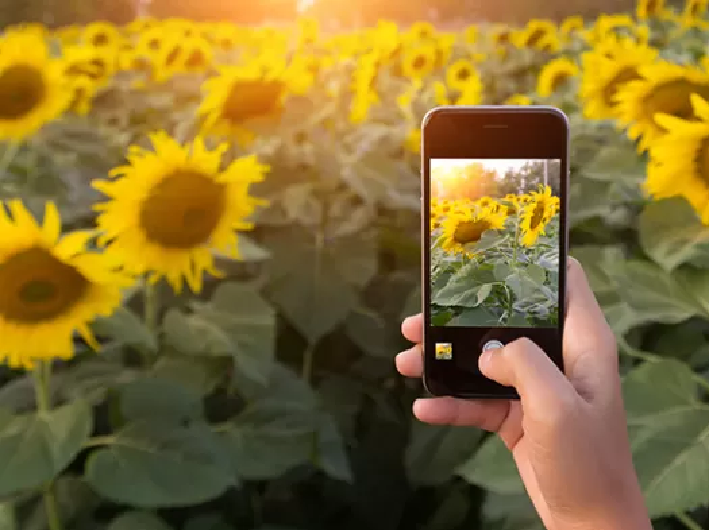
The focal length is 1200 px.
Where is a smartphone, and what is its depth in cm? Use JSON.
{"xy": [492, 240], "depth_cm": 55.0}
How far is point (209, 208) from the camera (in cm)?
75.4
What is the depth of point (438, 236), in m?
0.57
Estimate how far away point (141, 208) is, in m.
0.74
